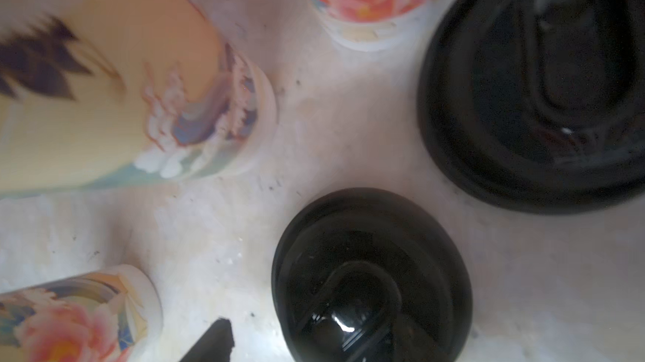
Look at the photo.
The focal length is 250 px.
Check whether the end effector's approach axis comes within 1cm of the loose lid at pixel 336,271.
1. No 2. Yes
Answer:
1.
